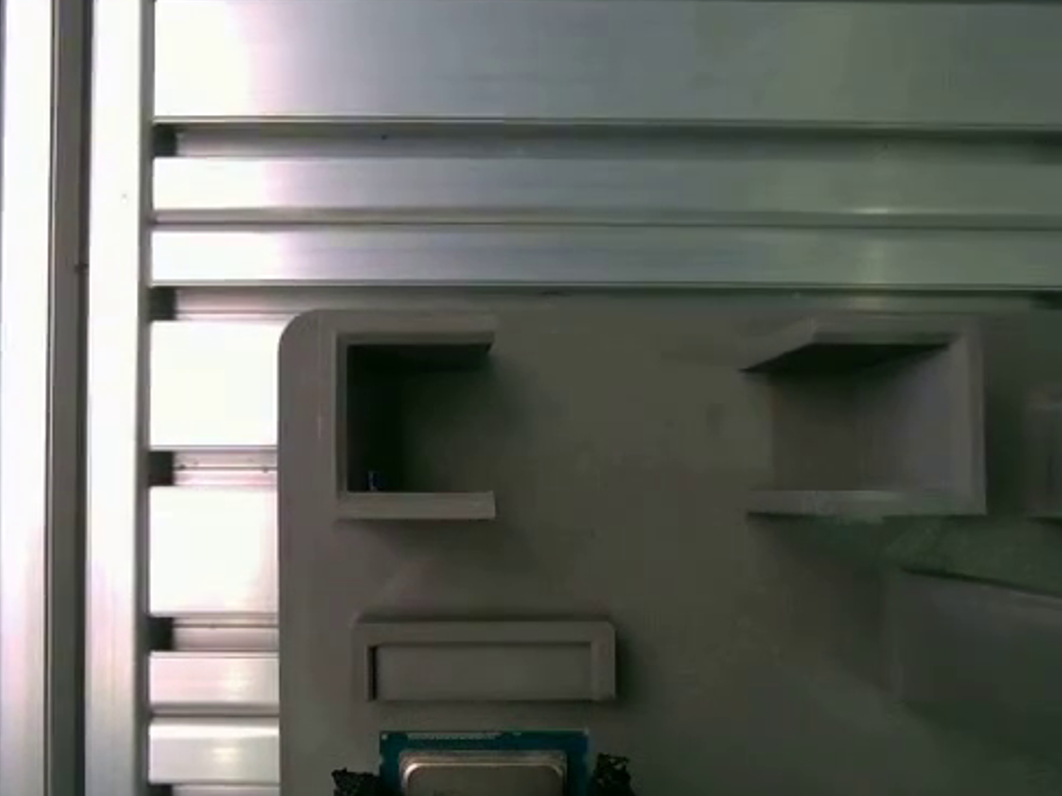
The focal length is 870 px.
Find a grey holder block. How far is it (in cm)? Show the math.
Position in the image: (873, 395)
Edges: (772, 418), (981, 414)
Apparent size = sqrt((981 - 772)^2 + (418 - 414)^2) = 209 px
Physical size: about 4.6 cm
Distance = focal length * physical size / apparent size = 870 * 4.6 / 209 = 19.1 cm
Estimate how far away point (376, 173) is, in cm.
21.0
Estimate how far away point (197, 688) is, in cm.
20.7
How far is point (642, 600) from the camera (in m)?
0.20
